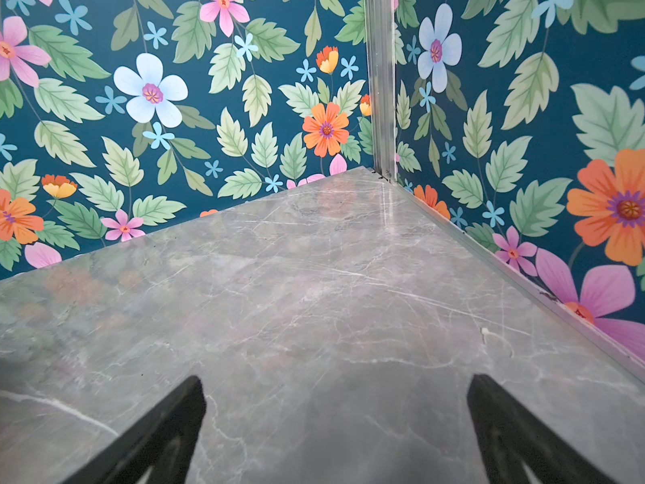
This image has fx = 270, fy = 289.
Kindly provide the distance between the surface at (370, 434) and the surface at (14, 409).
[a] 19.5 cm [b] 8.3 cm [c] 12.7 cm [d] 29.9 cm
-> d
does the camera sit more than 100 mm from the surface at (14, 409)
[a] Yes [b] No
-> a
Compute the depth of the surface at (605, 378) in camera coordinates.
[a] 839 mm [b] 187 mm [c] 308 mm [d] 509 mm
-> b
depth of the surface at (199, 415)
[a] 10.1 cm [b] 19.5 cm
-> a
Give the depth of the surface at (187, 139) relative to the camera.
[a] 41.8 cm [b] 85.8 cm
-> a
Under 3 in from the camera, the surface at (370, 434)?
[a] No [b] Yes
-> a
